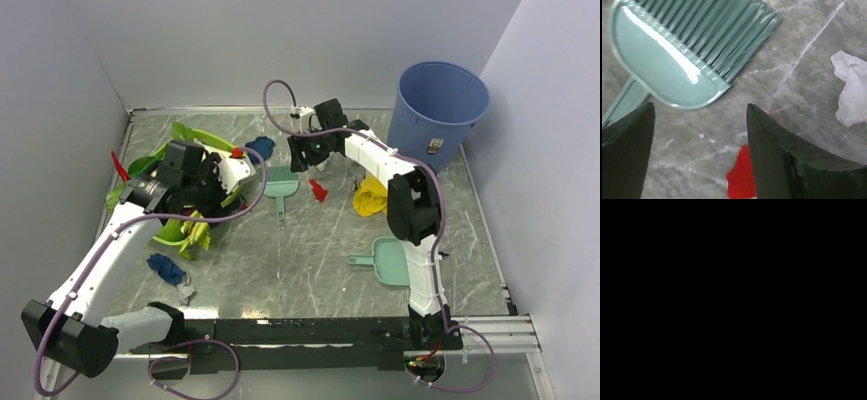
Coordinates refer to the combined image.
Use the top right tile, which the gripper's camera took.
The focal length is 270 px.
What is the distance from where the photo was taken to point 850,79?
7.33 inches

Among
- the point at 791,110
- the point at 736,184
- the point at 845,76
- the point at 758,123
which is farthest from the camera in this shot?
the point at 736,184

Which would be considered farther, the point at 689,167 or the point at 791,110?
the point at 689,167

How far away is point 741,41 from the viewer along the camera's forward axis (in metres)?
0.206

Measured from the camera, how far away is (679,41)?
0.216 m

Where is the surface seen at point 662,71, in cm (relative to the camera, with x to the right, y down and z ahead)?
(-6.2, -2.4, 22.6)

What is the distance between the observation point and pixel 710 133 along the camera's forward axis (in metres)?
0.232

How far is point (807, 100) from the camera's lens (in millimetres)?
208

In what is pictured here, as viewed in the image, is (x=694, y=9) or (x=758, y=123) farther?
(x=694, y=9)

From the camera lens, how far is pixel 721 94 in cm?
21.4

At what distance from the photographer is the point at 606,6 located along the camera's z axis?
0.223 metres

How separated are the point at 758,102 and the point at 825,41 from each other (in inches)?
2.62

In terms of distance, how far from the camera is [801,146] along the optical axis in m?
0.092

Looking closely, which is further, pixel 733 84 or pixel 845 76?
pixel 733 84

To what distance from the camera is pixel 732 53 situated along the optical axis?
0.209 metres

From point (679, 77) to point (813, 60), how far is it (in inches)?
4.19

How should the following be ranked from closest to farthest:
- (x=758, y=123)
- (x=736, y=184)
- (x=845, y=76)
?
1. (x=758, y=123)
2. (x=845, y=76)
3. (x=736, y=184)

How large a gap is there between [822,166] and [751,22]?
15.1 centimetres

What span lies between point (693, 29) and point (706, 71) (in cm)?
3.5

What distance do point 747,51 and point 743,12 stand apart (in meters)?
0.030

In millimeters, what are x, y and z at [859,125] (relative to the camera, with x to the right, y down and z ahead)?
(90, 19, 205)

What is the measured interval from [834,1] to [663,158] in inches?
7.57

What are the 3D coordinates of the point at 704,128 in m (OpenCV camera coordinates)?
(-0.026, 0.025, 0.232)
